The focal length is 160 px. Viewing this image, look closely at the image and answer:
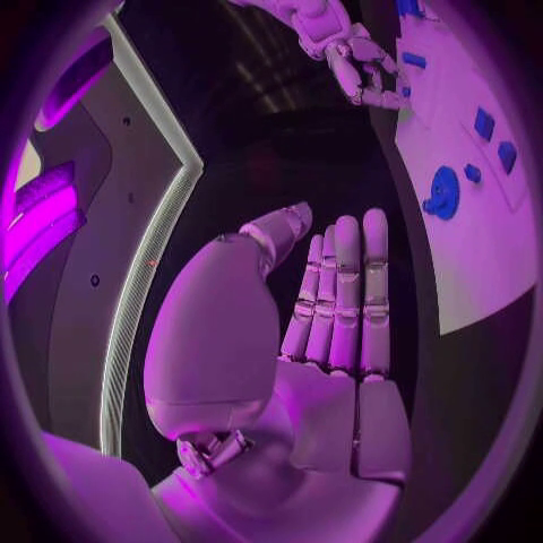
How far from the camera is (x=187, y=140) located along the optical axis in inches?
54.58

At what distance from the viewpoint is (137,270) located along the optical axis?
103.7cm

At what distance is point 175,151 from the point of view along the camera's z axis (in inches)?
52.01

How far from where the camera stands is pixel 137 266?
1041 mm

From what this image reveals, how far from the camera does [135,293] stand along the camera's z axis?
1.003 m
